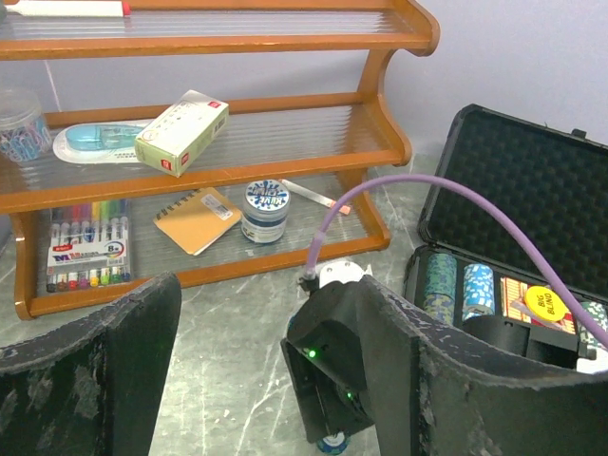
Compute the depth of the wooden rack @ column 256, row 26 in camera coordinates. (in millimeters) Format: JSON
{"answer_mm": 424}

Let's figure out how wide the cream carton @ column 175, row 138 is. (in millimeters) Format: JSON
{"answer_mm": 61}

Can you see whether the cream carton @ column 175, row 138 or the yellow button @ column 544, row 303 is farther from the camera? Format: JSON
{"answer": "yellow button"}

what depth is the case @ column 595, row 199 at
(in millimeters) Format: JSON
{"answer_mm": 579}

